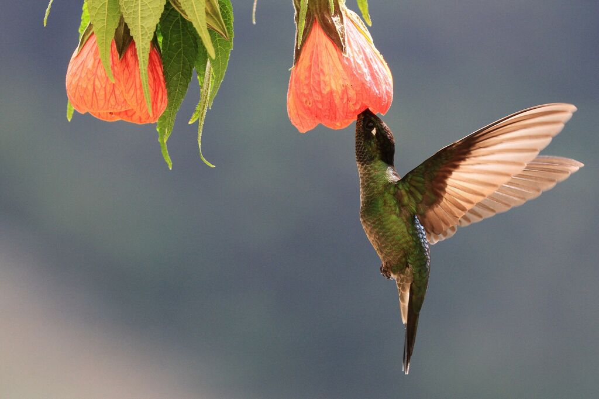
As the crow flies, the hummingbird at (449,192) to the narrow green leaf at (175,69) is 12.7 centimeters.
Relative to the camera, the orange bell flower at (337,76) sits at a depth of 36.2 centimeters.
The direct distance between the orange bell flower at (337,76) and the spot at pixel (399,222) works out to 8.6 centimeters.
